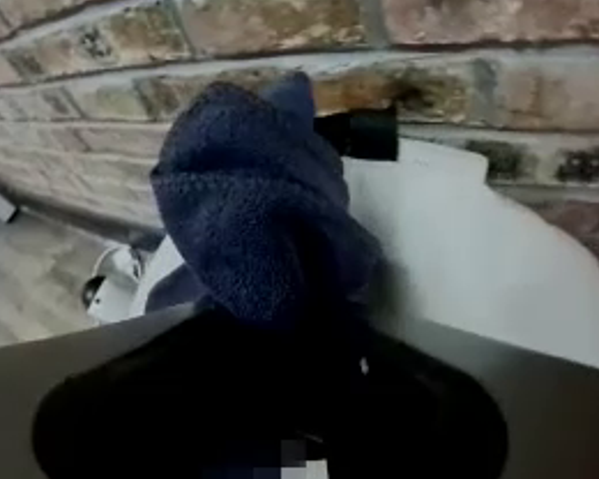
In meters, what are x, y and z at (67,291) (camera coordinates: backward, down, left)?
(-0.667, 0.133, 0.479)

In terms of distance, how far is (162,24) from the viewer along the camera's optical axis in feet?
0.577

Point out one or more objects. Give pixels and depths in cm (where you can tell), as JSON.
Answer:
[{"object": "white backpack", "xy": [491, 261]}, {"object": "cloth", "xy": [254, 192], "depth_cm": 9.8}]

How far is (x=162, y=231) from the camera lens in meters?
0.559

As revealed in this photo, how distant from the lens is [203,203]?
10.1 cm

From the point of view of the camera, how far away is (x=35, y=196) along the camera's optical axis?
73.8cm

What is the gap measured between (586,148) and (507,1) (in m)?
0.114

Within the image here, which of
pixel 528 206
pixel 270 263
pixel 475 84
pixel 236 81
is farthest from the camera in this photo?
pixel 528 206

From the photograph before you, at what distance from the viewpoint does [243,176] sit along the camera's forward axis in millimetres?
100

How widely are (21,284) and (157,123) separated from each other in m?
0.721

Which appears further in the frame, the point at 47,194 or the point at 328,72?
the point at 47,194

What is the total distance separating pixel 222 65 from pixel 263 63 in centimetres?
3.1

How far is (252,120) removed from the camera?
0.330ft

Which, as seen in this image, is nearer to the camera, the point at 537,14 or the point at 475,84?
the point at 537,14

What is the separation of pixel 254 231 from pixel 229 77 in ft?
0.500

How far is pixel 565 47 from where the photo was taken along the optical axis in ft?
0.412

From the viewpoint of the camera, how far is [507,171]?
0.704ft

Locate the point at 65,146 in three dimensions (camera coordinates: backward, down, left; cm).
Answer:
(-39.8, -11.0, 31.6)
